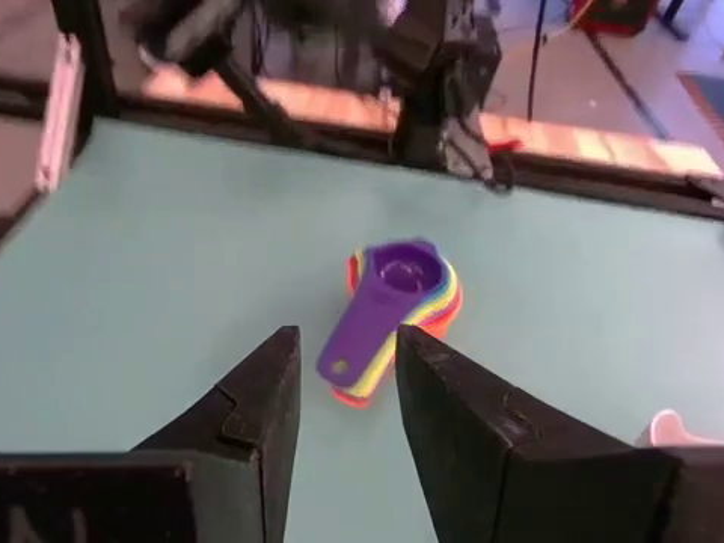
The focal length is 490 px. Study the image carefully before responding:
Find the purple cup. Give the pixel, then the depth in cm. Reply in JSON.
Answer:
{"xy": [398, 294], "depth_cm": 33.6}

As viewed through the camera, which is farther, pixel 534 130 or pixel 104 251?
pixel 534 130

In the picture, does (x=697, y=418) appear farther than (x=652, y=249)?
No

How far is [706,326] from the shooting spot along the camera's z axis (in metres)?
0.464

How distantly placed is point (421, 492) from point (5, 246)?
0.394 metres

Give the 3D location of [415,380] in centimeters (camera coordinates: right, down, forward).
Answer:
(1.0, 2.0, 9.2)

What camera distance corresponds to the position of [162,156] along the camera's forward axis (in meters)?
0.519

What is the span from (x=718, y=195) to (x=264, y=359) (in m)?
0.656

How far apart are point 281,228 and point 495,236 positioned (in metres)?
0.212

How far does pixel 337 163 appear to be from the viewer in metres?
0.553

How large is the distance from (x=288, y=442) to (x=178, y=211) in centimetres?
42.2

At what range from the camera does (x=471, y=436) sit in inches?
2.79

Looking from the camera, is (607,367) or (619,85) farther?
(619,85)

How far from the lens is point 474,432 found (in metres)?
0.070

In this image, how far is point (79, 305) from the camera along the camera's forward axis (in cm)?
37.1

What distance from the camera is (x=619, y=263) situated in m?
0.506

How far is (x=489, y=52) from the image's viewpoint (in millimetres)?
490

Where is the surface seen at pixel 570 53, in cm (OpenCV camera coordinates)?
(129.7, -136.5, 322.1)
